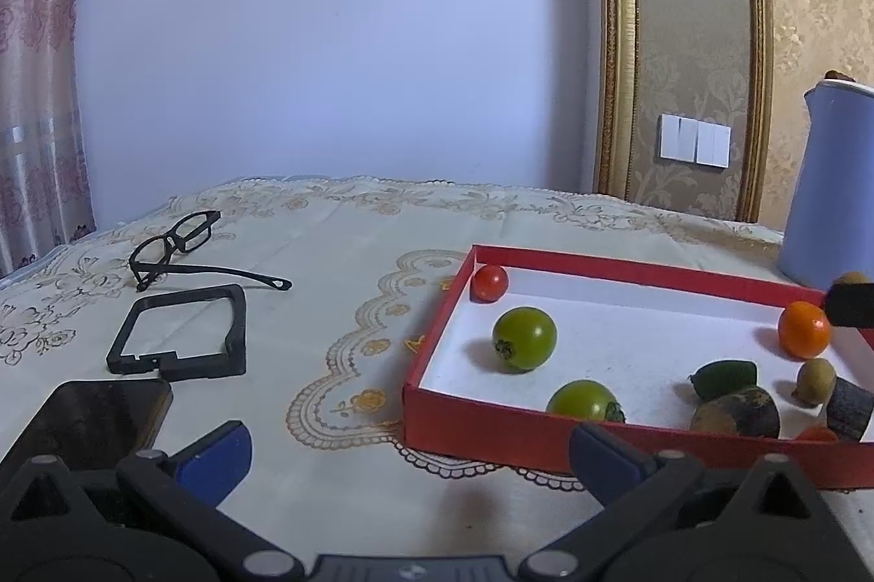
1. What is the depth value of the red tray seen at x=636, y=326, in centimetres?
Estimated at 30.5 centimetres.
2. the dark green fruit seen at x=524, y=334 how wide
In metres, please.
Something like 0.034 metres.
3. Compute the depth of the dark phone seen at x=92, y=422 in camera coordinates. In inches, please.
It's 7.8 inches away.
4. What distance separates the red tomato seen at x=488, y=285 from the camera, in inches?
Around 13.1 inches.
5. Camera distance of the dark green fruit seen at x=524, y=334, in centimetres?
Roughly 24.9 centimetres from the viewpoint.
